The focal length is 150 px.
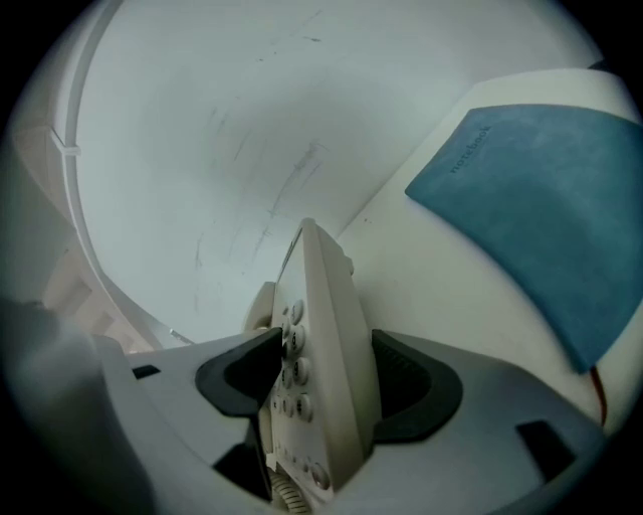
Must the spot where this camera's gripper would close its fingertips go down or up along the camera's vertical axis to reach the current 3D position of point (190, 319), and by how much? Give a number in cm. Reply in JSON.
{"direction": "down", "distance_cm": 28.6}

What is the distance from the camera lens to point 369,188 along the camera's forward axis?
0.855 ft

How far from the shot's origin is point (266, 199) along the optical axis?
28.1 cm

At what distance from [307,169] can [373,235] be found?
0.17 meters

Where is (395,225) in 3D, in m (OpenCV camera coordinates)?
(0.092, -0.039, 0.179)

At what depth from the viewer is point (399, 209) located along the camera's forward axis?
0.18m

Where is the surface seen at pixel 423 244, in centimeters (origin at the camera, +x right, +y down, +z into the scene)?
(9.7, -1.1, 13.0)

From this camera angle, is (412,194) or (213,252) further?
(213,252)

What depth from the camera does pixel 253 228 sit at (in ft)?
1.05

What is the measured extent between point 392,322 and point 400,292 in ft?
0.09

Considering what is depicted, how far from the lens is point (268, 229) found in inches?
12.59

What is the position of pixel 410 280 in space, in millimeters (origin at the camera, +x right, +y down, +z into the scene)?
(80, 21, 127)

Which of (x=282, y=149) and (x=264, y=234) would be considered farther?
(x=264, y=234)

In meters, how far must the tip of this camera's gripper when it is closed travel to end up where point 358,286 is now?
0.10

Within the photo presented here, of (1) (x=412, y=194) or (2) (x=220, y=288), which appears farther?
(2) (x=220, y=288)

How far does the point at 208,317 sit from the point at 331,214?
2.362 feet

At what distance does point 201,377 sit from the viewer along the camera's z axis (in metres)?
0.04

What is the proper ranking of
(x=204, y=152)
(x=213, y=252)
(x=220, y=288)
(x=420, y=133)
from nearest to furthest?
(x=420, y=133), (x=204, y=152), (x=213, y=252), (x=220, y=288)

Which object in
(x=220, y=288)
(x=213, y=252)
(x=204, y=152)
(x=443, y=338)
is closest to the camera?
(x=443, y=338)

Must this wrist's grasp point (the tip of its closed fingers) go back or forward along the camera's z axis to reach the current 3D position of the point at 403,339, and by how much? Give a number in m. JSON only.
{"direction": "back", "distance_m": 0.039}

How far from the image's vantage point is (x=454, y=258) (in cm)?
9.7

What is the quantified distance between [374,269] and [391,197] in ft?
0.40

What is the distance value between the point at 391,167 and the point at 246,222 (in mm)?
313

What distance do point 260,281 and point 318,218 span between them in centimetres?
25.0

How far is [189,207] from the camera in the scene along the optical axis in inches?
11.33

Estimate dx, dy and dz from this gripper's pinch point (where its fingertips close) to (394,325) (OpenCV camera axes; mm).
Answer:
(70, 7, 12)

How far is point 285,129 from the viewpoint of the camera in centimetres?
20.8
